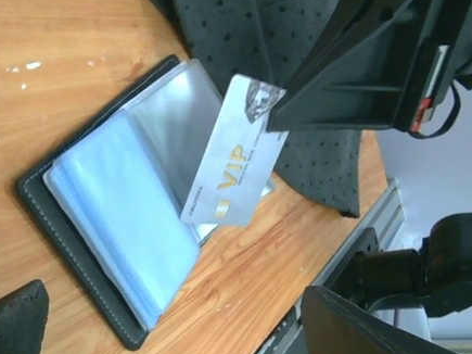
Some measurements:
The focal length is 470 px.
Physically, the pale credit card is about 8 cm in length.
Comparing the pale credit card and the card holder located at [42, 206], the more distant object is the pale credit card.
